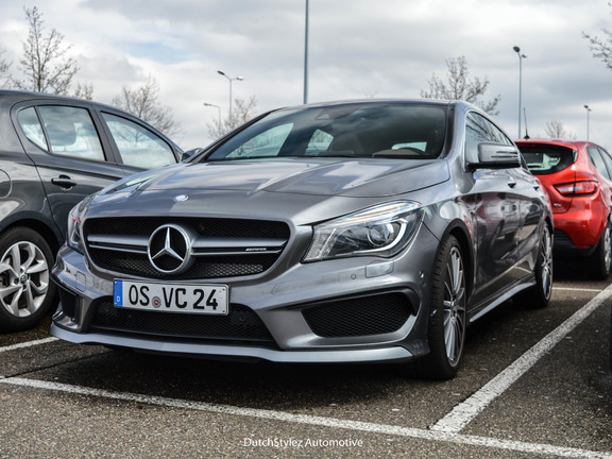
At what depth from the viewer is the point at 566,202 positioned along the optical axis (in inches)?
313

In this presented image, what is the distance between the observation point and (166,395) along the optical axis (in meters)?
3.60

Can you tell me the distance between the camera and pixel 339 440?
9.74 feet

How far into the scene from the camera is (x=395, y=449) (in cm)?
288

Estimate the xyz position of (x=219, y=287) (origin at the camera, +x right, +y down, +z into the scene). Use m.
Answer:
(-0.36, 0.24, 3.31)

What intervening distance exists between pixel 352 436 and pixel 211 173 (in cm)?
159

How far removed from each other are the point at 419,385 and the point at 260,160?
4.87 feet

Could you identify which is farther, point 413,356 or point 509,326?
point 509,326

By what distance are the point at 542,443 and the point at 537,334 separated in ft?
7.74

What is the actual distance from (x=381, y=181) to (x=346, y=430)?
3.78 feet

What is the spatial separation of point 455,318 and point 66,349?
2.23 m

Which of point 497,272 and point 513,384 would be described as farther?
point 497,272

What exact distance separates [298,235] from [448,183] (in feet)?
3.46

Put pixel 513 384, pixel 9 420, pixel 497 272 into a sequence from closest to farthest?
pixel 9 420 → pixel 513 384 → pixel 497 272

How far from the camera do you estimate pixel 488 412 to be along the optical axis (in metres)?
3.36

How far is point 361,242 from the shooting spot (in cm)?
336

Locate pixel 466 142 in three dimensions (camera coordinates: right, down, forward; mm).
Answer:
(921, -495, 4574)

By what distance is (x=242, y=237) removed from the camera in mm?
3382

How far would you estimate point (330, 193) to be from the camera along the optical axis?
11.4 ft

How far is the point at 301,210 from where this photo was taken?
3352 millimetres

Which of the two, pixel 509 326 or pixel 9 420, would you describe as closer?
pixel 9 420

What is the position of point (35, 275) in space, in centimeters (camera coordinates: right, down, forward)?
(-177, 30, 523)

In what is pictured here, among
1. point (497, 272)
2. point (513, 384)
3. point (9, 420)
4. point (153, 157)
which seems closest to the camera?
point (9, 420)
